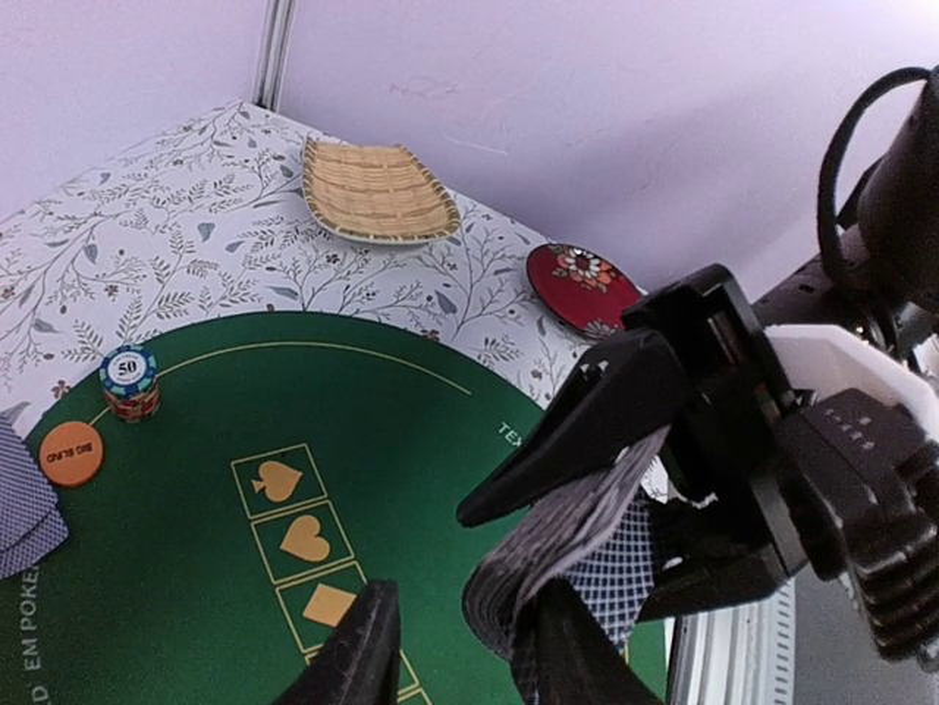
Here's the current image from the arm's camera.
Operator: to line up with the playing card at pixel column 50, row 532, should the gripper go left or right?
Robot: Left.
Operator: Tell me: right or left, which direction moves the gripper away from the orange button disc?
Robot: Right.
